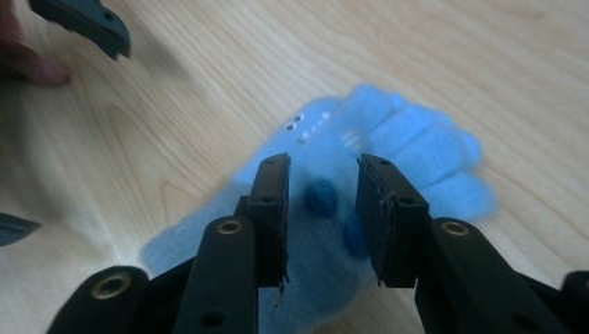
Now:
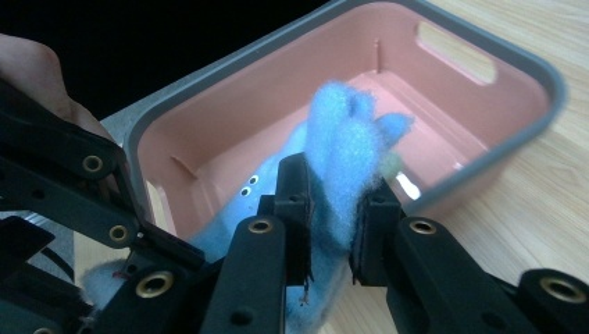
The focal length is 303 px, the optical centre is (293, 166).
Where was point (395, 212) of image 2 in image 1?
on the gripper
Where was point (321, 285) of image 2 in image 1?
moved
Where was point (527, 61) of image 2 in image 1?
out of view
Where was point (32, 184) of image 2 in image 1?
moved
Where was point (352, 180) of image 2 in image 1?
moved
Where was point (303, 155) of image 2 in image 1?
moved
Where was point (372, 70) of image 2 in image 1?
out of view
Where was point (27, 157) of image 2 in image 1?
moved
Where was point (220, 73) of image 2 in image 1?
out of view
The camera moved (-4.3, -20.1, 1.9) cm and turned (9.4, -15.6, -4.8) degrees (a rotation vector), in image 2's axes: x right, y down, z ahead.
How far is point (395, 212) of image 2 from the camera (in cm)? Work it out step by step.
Match in image 1: it moves with the camera, so can't triangulate
Depth ~ 7.7 cm
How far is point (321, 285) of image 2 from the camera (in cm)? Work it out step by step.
Match in image 1: it moved, so can't triangulate
Depth ~ 8.7 cm
